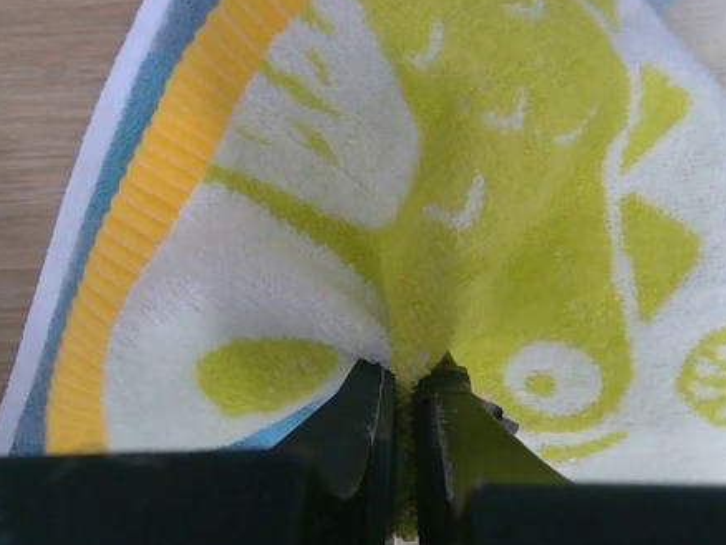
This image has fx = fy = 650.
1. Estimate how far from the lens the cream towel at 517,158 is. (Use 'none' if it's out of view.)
roughly 13.0 cm
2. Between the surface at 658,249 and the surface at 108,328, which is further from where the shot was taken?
the surface at 108,328
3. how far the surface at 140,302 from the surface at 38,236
roughly 3.7 cm
